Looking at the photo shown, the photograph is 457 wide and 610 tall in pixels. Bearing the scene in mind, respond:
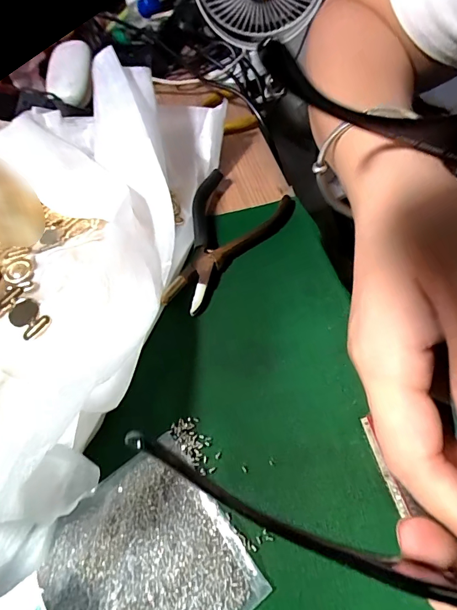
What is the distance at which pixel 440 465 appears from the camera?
4.67 inches

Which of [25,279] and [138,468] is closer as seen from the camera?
[138,468]

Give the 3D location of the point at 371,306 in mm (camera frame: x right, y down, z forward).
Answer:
(49, 0, 133)

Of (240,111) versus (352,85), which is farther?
(240,111)

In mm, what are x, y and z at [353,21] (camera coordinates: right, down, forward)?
(74, -168, 229)

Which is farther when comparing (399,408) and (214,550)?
(214,550)

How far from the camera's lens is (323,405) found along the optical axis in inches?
9.07

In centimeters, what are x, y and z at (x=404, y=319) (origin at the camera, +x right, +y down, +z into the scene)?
(5.7, 0.5, 12.5)

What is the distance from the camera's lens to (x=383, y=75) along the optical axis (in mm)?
243

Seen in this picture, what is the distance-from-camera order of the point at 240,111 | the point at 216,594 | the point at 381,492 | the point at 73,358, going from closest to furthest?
the point at 216,594 < the point at 381,492 < the point at 73,358 < the point at 240,111

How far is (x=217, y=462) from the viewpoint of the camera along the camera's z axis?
0.711 ft

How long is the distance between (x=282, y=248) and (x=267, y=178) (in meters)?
0.09

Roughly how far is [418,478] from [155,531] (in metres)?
0.14

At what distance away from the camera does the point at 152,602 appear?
6.96 inches

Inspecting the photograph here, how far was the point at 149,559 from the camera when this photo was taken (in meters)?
0.19

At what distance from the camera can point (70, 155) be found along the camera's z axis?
320 millimetres

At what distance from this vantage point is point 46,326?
258mm

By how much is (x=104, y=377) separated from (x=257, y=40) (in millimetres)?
557

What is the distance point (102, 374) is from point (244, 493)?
10.4 centimetres

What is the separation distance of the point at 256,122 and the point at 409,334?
14.20 inches

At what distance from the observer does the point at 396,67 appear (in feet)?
0.80

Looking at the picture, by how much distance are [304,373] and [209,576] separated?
120 mm

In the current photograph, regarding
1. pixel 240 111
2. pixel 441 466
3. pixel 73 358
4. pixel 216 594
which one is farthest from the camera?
pixel 240 111
